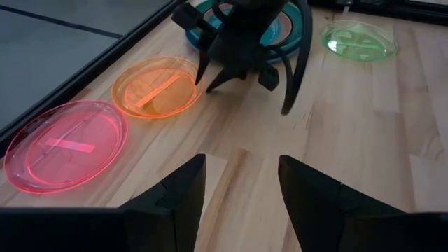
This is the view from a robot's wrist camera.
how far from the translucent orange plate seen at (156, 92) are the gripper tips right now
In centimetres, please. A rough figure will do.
33 cm

